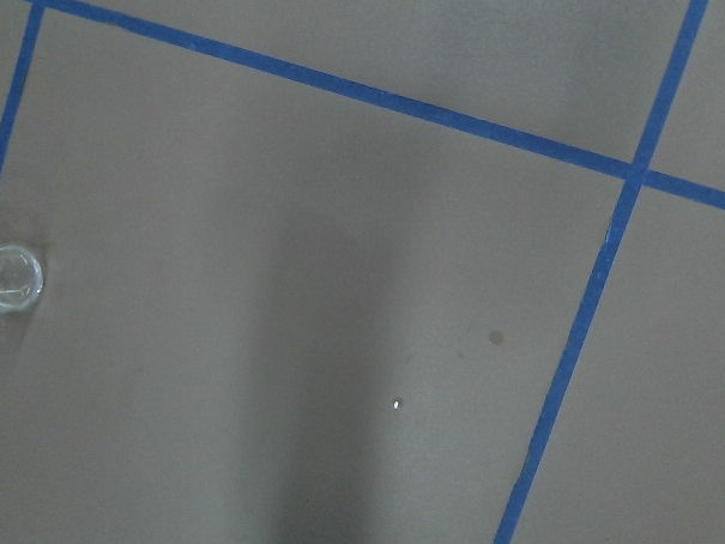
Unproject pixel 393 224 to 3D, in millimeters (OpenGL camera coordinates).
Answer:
(20, 30, -354)

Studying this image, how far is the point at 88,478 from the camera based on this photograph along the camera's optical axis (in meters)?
0.388

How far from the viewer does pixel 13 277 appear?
1.229 ft

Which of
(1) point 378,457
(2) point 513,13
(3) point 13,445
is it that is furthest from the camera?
(3) point 13,445

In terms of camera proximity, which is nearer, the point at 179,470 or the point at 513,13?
the point at 513,13

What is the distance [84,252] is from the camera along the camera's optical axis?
1.234ft

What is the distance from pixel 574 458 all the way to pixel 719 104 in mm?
232

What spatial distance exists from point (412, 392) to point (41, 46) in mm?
340

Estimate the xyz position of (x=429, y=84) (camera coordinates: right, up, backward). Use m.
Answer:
(0.042, 0.117, -0.345)

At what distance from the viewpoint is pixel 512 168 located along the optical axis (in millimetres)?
344

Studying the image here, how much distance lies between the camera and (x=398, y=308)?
358 millimetres

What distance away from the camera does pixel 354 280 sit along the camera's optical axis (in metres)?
0.359

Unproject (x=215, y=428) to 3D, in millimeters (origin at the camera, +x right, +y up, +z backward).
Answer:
(-100, -106, -376)

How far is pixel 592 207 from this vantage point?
0.341m

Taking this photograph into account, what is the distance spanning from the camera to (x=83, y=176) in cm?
37.2

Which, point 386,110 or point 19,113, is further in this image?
point 19,113

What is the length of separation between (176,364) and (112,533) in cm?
13.2

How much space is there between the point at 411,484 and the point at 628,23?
317mm

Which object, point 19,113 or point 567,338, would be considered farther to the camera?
point 19,113

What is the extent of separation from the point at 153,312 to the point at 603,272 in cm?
29.3

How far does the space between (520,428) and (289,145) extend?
234mm

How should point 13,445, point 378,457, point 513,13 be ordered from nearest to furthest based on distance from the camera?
point 513,13
point 378,457
point 13,445

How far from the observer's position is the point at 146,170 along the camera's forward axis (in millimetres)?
367
